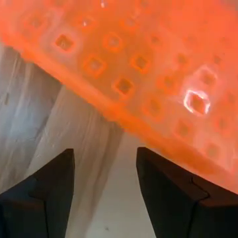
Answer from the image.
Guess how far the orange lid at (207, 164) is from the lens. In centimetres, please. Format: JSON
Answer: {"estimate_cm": 13.1}
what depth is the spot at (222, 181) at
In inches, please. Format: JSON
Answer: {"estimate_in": 5.3}
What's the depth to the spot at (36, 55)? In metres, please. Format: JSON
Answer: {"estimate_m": 0.113}
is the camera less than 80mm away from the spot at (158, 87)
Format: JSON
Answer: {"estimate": false}
